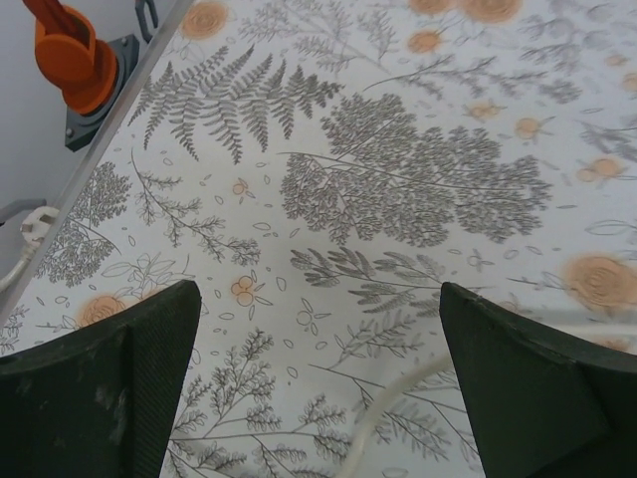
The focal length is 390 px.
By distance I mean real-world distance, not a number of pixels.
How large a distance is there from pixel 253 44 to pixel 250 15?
0.031 metres

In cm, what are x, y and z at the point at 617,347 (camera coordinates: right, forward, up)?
(14.8, 18.8, -5.2)

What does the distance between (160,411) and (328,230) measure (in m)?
0.143

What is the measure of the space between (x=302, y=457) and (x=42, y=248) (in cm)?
22.3

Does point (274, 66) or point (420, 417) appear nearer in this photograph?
point (420, 417)

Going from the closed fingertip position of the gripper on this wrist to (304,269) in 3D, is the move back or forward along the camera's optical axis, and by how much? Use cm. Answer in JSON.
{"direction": "forward", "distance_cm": 7.9}

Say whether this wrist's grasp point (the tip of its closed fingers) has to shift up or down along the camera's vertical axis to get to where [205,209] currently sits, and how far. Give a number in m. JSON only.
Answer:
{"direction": "up", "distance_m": 0.038}

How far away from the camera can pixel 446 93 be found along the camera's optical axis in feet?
0.828

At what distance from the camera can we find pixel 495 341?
9.9 centimetres

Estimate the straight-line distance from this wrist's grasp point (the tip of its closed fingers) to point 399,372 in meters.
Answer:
0.084

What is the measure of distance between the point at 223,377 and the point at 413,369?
4.06 inches

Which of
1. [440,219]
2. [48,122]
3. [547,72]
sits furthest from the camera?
[48,122]

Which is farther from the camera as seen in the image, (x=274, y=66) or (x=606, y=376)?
(x=274, y=66)

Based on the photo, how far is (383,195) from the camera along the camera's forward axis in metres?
0.235

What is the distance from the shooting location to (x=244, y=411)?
0.207 metres

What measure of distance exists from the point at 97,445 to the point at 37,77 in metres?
0.318

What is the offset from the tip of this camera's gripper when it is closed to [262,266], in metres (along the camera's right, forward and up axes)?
(-0.033, 0.084, 0.003)

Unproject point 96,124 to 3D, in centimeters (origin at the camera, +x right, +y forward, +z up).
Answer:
(-19.6, 34.7, 10.3)

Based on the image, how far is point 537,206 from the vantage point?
8.57 inches

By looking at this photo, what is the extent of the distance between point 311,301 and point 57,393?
6.21 inches

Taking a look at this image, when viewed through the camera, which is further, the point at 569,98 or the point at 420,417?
the point at 569,98

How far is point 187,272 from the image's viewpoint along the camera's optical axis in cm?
24.0

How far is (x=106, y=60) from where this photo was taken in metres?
0.344

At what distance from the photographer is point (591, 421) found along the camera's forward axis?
64mm

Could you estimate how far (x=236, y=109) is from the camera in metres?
0.277

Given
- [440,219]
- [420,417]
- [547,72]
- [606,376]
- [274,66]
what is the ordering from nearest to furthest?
1. [606,376]
2. [420,417]
3. [440,219]
4. [547,72]
5. [274,66]

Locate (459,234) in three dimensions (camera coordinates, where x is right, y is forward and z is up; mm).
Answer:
(82, 220, 3)
